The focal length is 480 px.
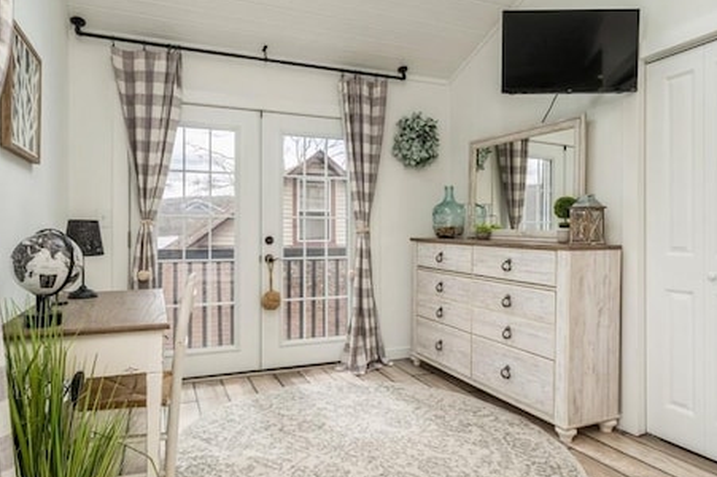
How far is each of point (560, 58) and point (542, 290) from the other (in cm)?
123

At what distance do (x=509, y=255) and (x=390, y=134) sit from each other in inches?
59.9

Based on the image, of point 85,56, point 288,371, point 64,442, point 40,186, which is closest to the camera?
point 64,442

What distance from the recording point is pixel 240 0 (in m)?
2.92

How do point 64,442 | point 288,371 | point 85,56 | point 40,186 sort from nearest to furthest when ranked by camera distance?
point 64,442, point 40,186, point 85,56, point 288,371

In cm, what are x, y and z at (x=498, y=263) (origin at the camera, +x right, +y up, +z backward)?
(82, -14, -281)

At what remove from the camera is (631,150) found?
2.47 metres

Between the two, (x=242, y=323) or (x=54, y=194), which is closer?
(x=54, y=194)

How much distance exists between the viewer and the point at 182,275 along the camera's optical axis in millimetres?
3263

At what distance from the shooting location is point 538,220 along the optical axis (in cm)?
298

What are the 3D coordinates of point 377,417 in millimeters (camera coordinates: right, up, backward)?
(104, -982, -2660)

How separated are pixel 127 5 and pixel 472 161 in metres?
2.48

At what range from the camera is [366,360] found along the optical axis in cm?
355

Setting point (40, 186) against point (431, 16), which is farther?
point (431, 16)

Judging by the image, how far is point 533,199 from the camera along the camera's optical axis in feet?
9.94

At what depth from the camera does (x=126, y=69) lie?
118 inches

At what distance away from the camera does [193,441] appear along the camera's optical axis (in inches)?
92.9

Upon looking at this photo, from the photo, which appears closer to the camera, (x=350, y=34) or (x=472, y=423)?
(x=472, y=423)

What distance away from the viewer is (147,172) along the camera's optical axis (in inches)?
119

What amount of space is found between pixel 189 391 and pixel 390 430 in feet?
4.48

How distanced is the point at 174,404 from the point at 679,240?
2367 mm

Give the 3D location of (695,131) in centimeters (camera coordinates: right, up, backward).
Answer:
(158, 50, -225)

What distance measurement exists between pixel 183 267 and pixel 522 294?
2.18m
